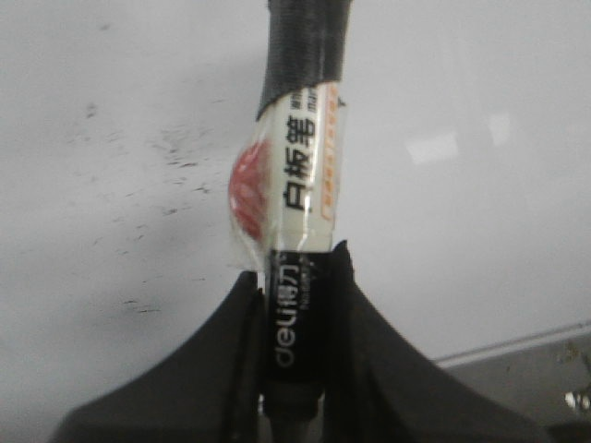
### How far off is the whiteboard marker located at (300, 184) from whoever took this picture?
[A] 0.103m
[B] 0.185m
[A] 0.103m

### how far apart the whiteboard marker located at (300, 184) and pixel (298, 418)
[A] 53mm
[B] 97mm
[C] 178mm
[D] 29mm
[A] 53mm

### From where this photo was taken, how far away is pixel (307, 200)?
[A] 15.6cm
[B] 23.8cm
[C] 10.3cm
[C] 10.3cm

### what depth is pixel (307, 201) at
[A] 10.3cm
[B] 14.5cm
[A] 10.3cm

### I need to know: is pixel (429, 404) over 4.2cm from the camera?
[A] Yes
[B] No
[A] Yes

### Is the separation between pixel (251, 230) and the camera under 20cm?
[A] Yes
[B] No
[A] Yes

